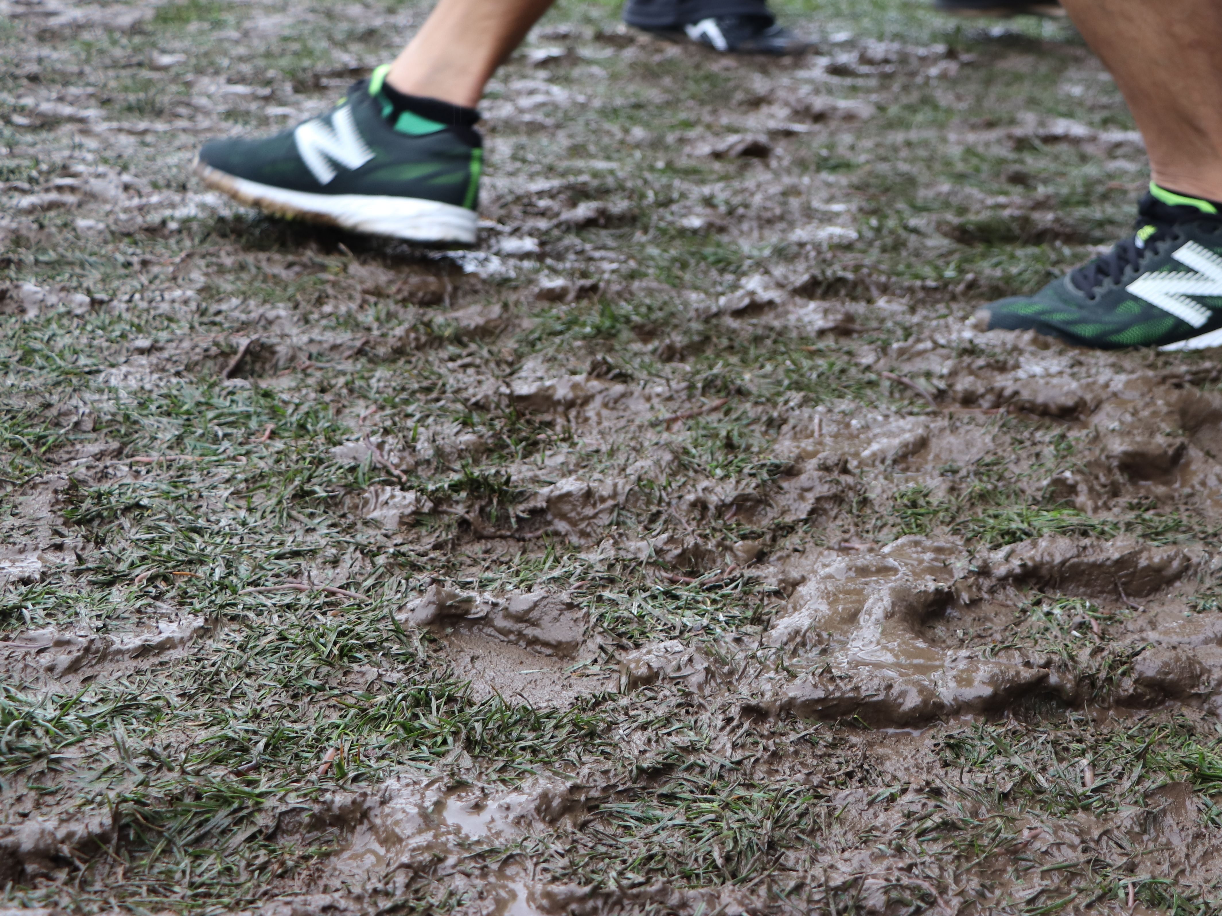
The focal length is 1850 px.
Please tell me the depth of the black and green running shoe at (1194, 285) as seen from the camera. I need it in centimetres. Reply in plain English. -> Depth: 145 centimeters.
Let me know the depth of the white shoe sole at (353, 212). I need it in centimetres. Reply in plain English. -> Roughly 153 centimeters from the viewpoint.
